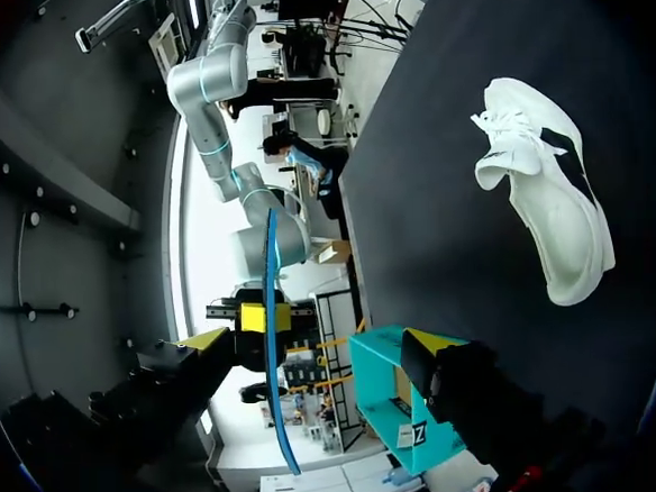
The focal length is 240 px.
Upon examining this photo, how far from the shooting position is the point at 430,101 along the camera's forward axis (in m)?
0.400

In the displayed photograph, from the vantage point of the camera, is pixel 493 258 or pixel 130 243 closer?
pixel 493 258

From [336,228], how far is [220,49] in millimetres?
2940

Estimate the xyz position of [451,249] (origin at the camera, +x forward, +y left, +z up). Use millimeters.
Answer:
(440, -252, -9)

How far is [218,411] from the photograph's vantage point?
2.655 m

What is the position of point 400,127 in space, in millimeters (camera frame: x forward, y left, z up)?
(538, -189, 304)

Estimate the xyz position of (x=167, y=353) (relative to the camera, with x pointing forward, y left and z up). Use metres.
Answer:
(0.063, 0.055, -0.038)

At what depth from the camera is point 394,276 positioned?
27.64 inches

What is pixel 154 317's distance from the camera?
243.4 cm

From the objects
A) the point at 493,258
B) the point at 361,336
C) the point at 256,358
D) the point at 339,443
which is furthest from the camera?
the point at 339,443

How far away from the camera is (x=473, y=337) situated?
1.240 ft

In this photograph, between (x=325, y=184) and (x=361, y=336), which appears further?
(x=325, y=184)

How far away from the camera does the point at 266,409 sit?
2814mm

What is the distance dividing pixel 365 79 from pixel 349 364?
12.303 feet

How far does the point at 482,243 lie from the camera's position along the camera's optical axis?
35.1cm

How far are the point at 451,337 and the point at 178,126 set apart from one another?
13.711 feet

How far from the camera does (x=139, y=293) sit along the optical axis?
2.429 m

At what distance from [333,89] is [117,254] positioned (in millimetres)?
3936

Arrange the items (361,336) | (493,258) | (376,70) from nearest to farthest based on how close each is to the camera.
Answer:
1. (493,258)
2. (361,336)
3. (376,70)

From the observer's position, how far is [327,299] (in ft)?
10.751

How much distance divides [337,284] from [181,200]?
8.736 ft

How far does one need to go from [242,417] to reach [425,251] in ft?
12.082

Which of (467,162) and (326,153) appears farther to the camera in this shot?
(326,153)
